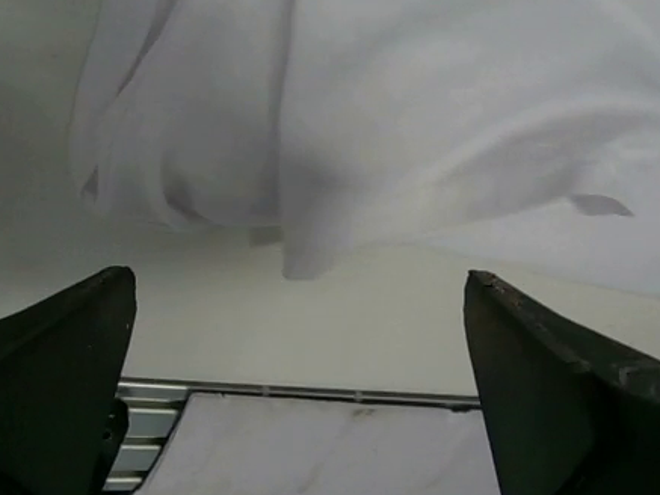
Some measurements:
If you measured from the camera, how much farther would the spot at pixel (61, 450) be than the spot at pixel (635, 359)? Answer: 0.8 in
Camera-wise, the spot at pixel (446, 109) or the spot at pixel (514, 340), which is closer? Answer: The spot at pixel (514, 340)
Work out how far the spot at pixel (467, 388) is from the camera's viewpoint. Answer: 13.7 in
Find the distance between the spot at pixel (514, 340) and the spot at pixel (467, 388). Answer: 9.8 in
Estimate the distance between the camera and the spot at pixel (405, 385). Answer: 12.9 in
